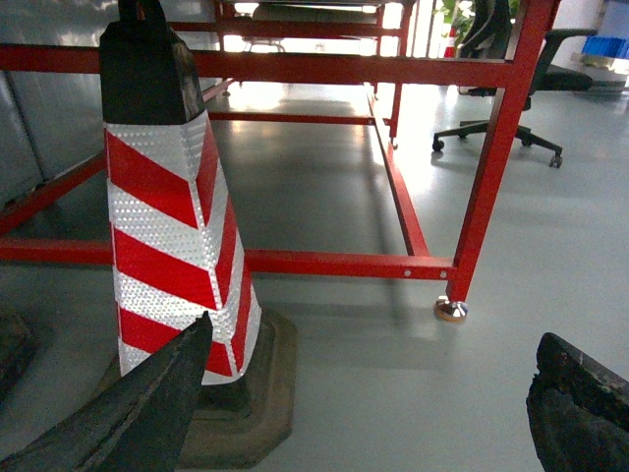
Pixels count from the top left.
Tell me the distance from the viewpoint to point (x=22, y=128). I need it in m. 1.207 m
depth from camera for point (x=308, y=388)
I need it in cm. 75.8 cm
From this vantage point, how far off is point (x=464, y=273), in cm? 86.8 cm
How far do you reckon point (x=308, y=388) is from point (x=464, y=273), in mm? 417 mm
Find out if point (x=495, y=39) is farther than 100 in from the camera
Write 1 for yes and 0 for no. 0
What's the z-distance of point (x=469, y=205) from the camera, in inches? 31.7 in
